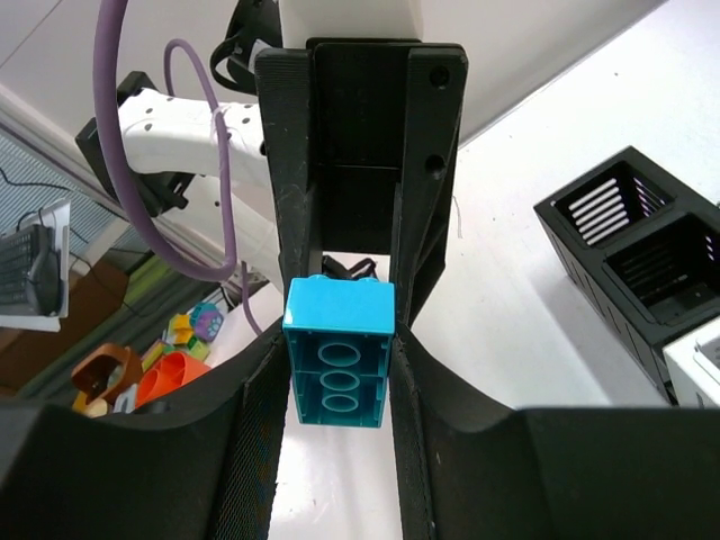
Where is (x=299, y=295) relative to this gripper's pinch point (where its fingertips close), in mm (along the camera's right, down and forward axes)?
(-12, -11, -19)

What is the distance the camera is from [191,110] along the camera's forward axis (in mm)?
378

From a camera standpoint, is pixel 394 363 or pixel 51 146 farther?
pixel 51 146

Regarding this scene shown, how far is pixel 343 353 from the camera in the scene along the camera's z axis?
13.7cm

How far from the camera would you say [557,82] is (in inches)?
29.50

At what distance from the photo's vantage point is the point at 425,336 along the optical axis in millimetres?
615

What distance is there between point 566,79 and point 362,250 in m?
0.695

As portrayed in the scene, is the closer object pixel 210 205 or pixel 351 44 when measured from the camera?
pixel 351 44

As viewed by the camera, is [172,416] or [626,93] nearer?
[172,416]

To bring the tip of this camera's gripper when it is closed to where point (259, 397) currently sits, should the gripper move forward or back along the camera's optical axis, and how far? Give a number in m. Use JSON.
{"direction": "back", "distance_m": 0.056}

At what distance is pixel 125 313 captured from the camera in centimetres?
366.8

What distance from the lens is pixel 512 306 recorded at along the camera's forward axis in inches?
21.99

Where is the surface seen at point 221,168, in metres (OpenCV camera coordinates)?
(-0.115, -0.089, 0.363)

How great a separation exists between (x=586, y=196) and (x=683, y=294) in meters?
0.131

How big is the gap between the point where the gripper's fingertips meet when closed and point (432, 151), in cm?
7.9

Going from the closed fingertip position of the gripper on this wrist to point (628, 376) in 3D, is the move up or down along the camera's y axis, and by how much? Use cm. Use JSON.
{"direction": "down", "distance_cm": 8.3}

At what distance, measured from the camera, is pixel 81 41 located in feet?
2.150

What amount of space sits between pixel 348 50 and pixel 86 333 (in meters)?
4.237

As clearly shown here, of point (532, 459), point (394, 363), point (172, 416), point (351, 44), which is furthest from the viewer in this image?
point (351, 44)

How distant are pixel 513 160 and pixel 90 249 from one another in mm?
792

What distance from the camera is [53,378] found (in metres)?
3.628

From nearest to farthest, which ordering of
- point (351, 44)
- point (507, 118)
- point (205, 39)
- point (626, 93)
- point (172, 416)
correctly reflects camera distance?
point (172, 416)
point (351, 44)
point (626, 93)
point (205, 39)
point (507, 118)

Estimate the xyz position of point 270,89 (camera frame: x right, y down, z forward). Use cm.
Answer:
(-3.6, -7.4, 17.4)

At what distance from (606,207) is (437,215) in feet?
1.117

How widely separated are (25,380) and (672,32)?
470.7 cm

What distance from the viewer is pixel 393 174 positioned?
205mm

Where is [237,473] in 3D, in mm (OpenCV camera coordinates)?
(-22, 35, 78)
